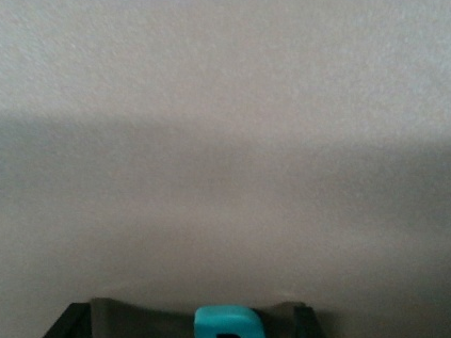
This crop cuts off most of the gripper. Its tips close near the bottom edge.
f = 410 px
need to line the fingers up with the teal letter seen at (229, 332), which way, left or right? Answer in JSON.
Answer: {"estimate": "right"}
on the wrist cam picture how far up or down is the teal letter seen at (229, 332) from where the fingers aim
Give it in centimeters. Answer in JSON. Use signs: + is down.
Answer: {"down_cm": -0.9}
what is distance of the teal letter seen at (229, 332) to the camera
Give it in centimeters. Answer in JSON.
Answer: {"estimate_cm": 14.5}
